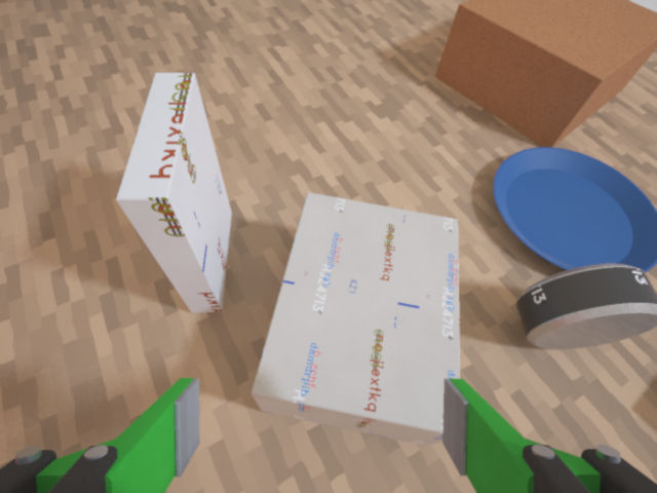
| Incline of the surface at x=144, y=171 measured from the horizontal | 0 deg |
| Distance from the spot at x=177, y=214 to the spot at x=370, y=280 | 12.4 centimeters |
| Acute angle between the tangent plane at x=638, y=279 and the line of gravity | 75 deg |
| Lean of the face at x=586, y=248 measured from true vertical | 90 deg |
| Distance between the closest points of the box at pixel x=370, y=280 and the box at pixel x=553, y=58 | 22.3 centimeters |
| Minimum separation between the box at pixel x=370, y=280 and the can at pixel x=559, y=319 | 5.7 centimeters |
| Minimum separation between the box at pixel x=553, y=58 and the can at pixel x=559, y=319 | 19.8 centimeters |
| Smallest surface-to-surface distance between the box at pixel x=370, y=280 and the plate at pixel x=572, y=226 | 7.9 centimeters |
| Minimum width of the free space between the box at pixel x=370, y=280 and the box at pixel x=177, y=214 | 5.1 centimeters |
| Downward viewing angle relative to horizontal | 58 deg |
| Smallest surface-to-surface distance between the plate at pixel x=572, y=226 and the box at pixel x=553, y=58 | 1.4 centimeters |
